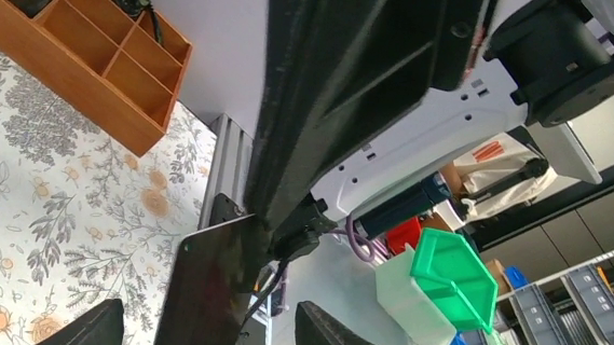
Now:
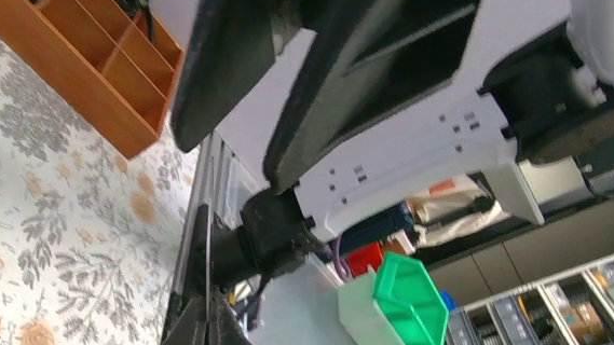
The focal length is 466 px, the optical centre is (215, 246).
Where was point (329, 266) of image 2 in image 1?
[365, 247]
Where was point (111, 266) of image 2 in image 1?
[122, 260]
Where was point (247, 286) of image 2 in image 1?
[270, 272]
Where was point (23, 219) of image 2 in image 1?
[31, 221]
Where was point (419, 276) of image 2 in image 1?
[461, 250]
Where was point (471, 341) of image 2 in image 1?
[545, 317]
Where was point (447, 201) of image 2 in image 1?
[495, 168]
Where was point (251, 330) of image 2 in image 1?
[276, 315]
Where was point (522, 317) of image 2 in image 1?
[604, 288]
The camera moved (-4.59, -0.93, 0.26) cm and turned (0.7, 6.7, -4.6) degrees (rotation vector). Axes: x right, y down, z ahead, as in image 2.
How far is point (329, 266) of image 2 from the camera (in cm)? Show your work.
Match in image 1: (365, 247)
Lens distortion: small
Corrected for the turn = (365, 247) rotated by (-0.7, -6.7, 4.6) degrees = (306, 262)
Parallax in x = 306 - 329 = -23 px
Pixels from centre = 306 - 215 = 91 px
Depth = (focal length * move right - pixels from centre * move ahead) / parallax = (466 * (-4.59) - 91 * 0.26) / (-23) = (-2138.94 - 23.66) / (-23) = -2162.6 / (-23) = 94.0 cm
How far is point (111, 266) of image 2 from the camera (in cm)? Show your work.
Match in image 1: (122, 260)
Lens distortion: small
Corrected for the turn = (122, 260) rotated by (-0.7, -6.7, 4.6) degrees = (63, 256)
Parallax in x = 63 - 111 = -48 px
Pixels from centre = 63 - 215 = -152 px
Depth = (focal length * move right - pixels from centre * move ahead) / parallax = (466 * (-4.59) - (-152) * 0.26) / (-48) = (-2138.94 - (-39.52)) / (-48) = -2099.42 / (-48) = 43.7 cm
